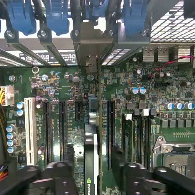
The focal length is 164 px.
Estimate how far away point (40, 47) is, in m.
0.117
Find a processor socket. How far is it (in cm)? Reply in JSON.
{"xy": [181, 159], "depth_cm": 21.7}
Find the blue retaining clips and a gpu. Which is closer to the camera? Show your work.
Blue retaining clips: at (19, 16), depth ≈ 8.4 cm
Gpu: at (91, 165), depth ≈ 14.1 cm
Depths: 8.4 < 14.1
Answer: blue retaining clips
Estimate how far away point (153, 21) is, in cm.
10.9
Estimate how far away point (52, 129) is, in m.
0.212
